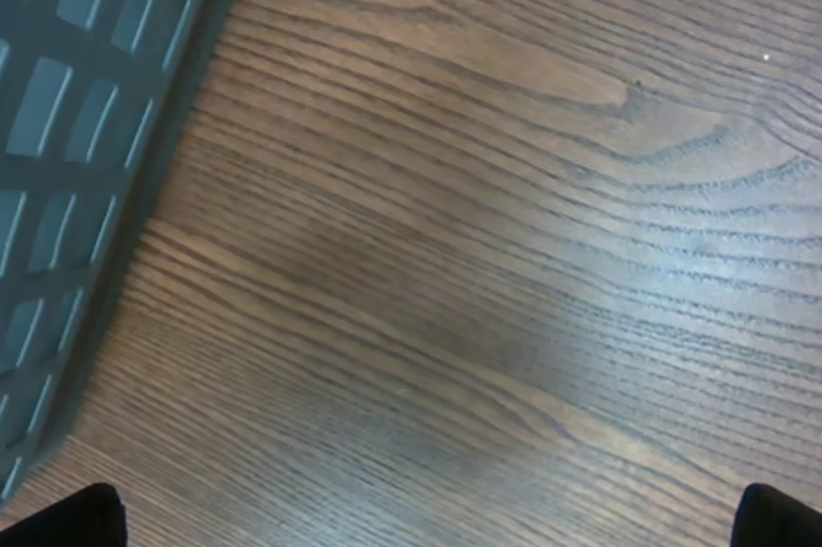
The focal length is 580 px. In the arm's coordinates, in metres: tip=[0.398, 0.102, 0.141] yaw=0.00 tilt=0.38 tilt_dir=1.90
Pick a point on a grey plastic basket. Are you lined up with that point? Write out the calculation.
Grey plastic basket: pixel (23, 89)
Where the gripper would land: (464, 359)
Error right in the image ≈ -0.107 m
Error up in the image ≈ 0.084 m
Image right, in the arm's axes = (cos(yaw), sin(yaw)) = (cos(0.00), sin(0.00)) = (1.000, 0.000)
Image up, in the arm's axes = (-sin(yaw), cos(yaw)) = (0.000, 1.000)
Move = error right · image right + error up · image up = -0.107 · (1.000, 0.000) + 0.084 · (0.000, 1.000) = (-0.107, 0.084) m
Target = tip + move = (0.398, 0.102) + (-0.107, 0.084) = (0.291, 0.186) m
Length of the move = √((-0.107)² + 0.084²) = 0.136 m
Lined up (within 0.02 m)? 0.136 ≥ 0.02, so no
